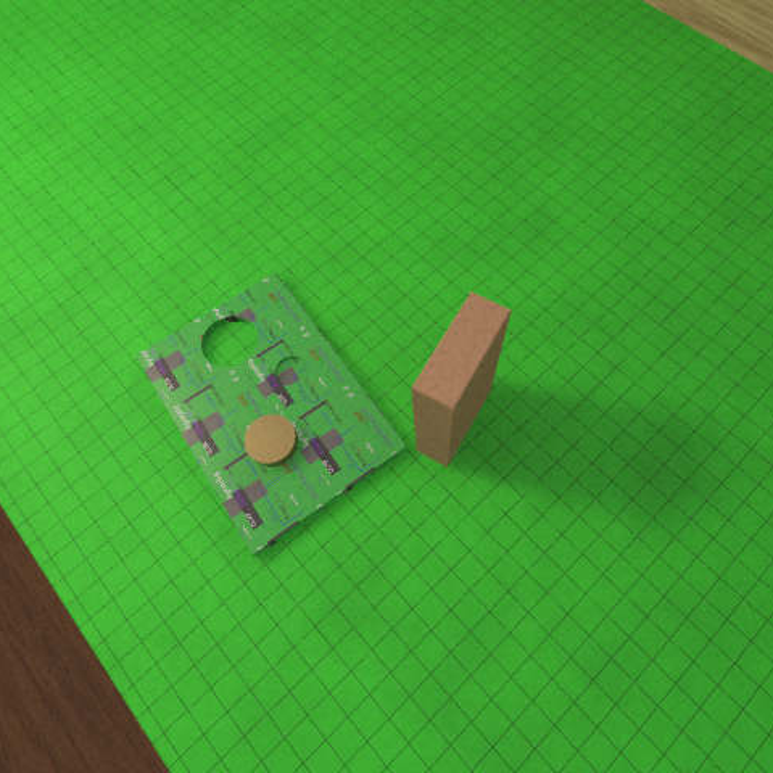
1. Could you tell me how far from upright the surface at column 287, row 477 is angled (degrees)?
90
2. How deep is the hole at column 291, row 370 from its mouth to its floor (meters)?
0.004
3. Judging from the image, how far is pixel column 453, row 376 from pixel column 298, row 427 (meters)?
0.153
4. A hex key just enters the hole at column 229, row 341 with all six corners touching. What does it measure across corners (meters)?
0.044
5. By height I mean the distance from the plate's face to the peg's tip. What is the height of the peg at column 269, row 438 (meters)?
0.010
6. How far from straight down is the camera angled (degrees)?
23
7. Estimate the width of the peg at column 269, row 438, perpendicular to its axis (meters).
0.035
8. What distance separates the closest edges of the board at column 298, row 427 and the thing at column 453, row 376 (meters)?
0.007
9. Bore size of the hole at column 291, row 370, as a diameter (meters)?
0.024
